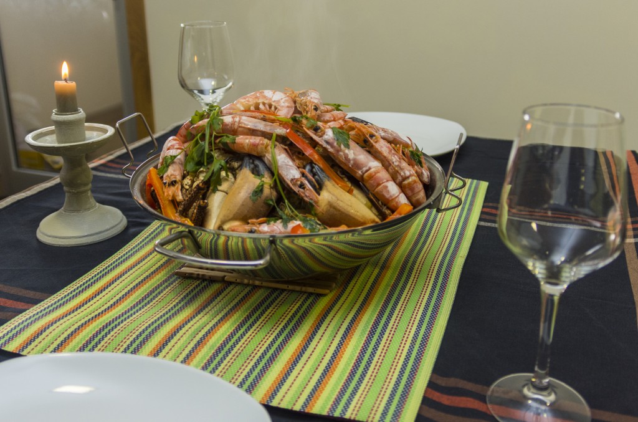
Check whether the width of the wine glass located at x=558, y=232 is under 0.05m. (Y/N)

N

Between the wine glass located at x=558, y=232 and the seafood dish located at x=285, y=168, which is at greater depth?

The seafood dish

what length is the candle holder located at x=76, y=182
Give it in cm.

Approximately 14.6cm

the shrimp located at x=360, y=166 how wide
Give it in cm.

Approximately 2.6cm

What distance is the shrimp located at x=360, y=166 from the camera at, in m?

Approximately 0.911m

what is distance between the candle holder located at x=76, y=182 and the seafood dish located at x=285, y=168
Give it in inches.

Approximately 10.8in

